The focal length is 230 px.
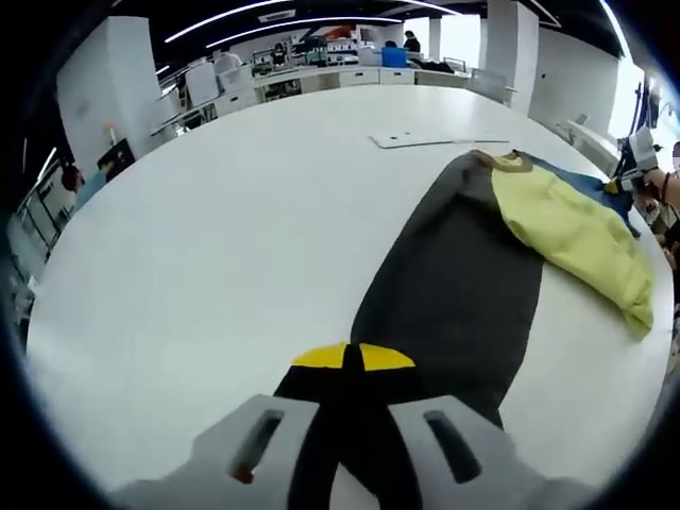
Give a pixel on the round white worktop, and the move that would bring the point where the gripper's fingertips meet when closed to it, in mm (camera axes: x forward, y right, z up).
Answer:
[213,244], offset (69, -134, 56)

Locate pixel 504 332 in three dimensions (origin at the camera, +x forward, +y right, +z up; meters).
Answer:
(0.116, 0.102, -0.054)

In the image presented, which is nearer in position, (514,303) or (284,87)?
(514,303)

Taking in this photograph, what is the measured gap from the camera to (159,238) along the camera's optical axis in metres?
0.21

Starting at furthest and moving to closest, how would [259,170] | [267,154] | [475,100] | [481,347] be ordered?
[475,100] > [267,154] > [259,170] > [481,347]

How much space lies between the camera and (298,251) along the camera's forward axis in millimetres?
180

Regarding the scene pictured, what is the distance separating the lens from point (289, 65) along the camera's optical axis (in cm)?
341.7

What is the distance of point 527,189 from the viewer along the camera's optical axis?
0.651 ft

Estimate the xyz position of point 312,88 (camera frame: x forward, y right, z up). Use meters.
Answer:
(3.357, -0.695, 3.023)

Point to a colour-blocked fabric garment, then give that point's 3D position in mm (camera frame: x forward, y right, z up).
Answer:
(499, 255), at (154, 122, -4)

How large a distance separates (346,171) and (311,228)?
100mm

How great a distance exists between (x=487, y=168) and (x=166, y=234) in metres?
0.41

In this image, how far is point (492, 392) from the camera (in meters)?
0.09

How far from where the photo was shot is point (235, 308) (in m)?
0.15

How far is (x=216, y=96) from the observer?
130.1 cm

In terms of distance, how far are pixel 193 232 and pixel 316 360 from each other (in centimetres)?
21.3

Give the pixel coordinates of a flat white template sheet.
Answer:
[436, 138]

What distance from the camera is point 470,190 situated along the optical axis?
0.20 m

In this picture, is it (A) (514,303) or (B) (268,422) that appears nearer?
(B) (268,422)

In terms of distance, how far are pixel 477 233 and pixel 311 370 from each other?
0.17m
